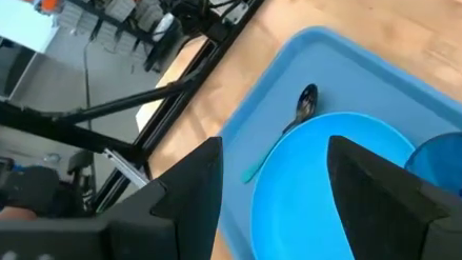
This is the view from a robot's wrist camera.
**Tell me how far the end effector's fingertips are from the tray at (364, 85). Report lengths in cm. Tell me briefly.**
About 40.0 cm.

**How far does the hand need to go straight ahead to be even with the plate at (299, 241)? Report lengths in cm. Tell me briefly.**
The plate at (299, 241): 25.4 cm.

**Robot, how far up or down in your own frame do you need to shift to line up with the plate at (299, 241)? Report lengths in cm. Tell me briefly.**
Target offset 28.8 cm down.

**Is the plate at (299, 241) found on the right side of the jaws from the camera's view?**
Yes

**What left-right shift would put the TCP in line with the spoon at (306, 104)? Report lengths in cm. Tell me briefly.**
Maybe 8.8 cm right.

**how far ahead of the gripper tips is the spoon at (306, 104) along its axis
Report lengths in cm. Tell me briefly.**
About 37.6 cm, forward only.

